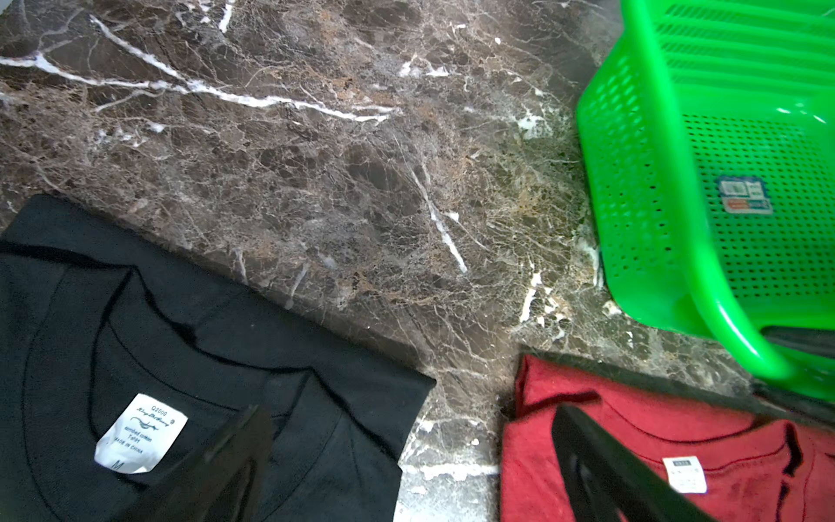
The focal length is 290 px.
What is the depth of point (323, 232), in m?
0.210
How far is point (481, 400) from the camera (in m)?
0.202
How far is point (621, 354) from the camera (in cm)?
22.5
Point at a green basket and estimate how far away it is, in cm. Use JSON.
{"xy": [706, 111], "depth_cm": 27.4}
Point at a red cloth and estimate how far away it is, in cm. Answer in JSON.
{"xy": [758, 459], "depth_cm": 20.6}
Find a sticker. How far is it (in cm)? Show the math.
Position in the image: (131, 448)
Opposite edges: (116, 421), (163, 455)
Apparent span = √((163 - 116)² + (455 - 421)²) = 58 px
Real span ≈ 3.0 cm
Depth = focal length × real span / apparent span = 290 × 3.0 / 58 = 15.0 cm
